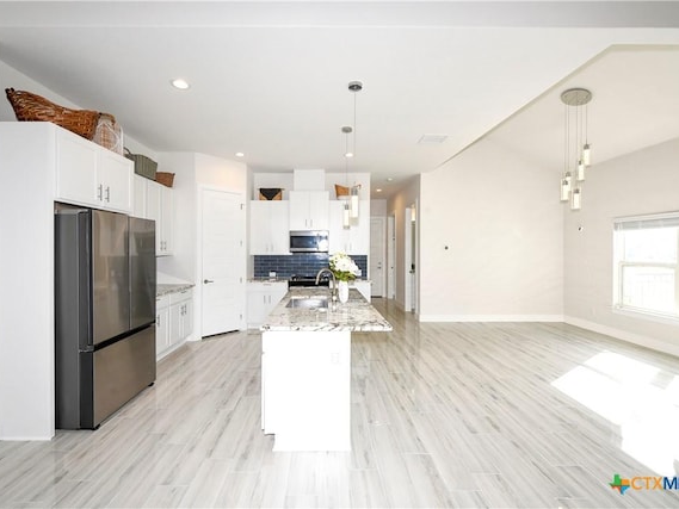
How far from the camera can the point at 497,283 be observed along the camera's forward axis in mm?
6671

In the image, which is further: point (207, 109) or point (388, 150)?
point (388, 150)

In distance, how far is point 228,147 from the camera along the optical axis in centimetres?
482

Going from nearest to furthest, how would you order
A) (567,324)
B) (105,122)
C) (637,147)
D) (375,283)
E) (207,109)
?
(105,122)
(207,109)
(637,147)
(567,324)
(375,283)

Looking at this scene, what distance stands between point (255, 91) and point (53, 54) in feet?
4.98

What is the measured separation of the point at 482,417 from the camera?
9.29 feet

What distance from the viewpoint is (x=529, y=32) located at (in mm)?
2314

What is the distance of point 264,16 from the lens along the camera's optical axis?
222 centimetres

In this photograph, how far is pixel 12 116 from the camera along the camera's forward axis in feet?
8.94

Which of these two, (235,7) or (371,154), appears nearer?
(235,7)

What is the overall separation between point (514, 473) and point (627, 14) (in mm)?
3079

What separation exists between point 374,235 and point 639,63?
6673 mm

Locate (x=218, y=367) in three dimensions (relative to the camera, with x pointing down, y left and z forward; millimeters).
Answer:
(1313, 1399, 3900)

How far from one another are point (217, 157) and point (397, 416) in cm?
451

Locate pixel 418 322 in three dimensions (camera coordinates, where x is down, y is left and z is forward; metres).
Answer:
(1.30, -1.50, 6.57)

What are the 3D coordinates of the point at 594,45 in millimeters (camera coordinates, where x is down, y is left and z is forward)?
(-1480, -1807, 2471)

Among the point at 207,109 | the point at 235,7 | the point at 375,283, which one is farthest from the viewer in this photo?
the point at 375,283

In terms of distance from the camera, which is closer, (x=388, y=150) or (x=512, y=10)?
(x=512, y=10)

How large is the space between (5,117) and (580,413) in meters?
5.33

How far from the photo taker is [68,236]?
247 centimetres

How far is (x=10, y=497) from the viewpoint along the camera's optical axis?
1826 millimetres

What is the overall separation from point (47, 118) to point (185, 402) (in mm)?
2518

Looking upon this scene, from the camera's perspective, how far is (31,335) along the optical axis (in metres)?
2.38
